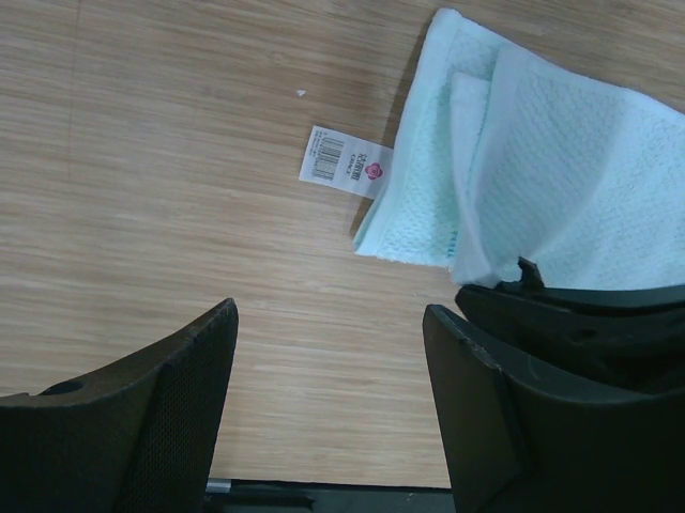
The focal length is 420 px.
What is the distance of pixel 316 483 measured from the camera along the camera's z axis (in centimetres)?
34.9

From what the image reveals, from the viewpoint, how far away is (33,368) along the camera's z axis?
0.269 m

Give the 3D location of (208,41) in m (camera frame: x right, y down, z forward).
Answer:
(-0.064, -0.103, 0.197)

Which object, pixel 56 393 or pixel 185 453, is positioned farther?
pixel 185 453

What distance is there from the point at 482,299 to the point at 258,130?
5.52 inches

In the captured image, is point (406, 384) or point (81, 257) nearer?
point (81, 257)

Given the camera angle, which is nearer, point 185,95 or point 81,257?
point 185,95

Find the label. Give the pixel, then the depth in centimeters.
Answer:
[345,162], 22.9 centimeters

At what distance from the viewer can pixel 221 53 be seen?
20.0cm

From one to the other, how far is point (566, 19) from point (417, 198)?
0.374 ft

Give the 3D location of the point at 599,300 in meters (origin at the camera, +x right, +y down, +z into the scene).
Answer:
(0.098, 0.016, 0.159)

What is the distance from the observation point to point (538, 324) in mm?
162

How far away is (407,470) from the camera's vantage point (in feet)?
1.155

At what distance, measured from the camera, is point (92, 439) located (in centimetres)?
5.9

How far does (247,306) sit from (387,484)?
0.213 meters

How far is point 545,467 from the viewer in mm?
65

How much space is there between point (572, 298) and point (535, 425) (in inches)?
4.66

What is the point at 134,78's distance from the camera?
201 millimetres
